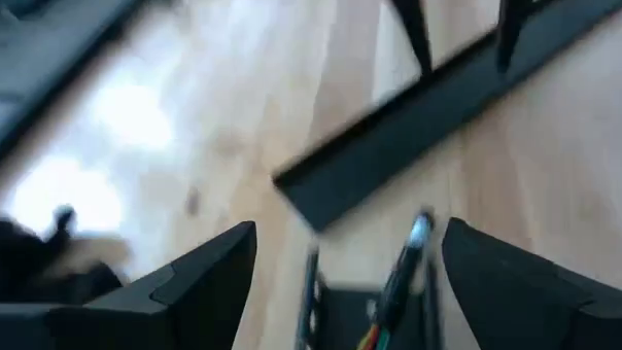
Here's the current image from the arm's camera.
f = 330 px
less depth (the spot at pixel column 219, row 237 vs the spot at pixel column 606, row 256) - The spot at pixel column 219, row 237
further back: the spot at pixel column 526, row 130 or the spot at pixel column 203, row 115 - The spot at pixel column 203, row 115
the spot at pixel column 467, row 301 depth value - 3.5 inches
distance between the spot at pixel column 203, row 115 and the spot at pixel column 365, row 176 - 6.3 inches
sensor-to-spot at pixel column 365, row 176 distance - 8.6 inches
